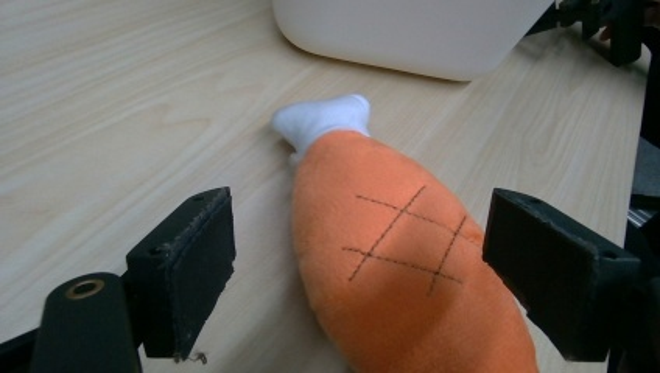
distance camera to the bin wall at pixel (x=413, y=30)	206mm
distance camera to pixel (x=413, y=146)	210mm
distance camera to pixel (x=284, y=39)	233mm
distance camera to pixel (x=349, y=235)	130mm
distance camera to pixel (x=164, y=205)	152mm
distance camera to pixel (x=615, y=123)	286mm
measured depth of pixel (x=360, y=53)	220mm
line length the bin wall at pixel (x=413, y=30) to pixel (x=413, y=146)	71mm
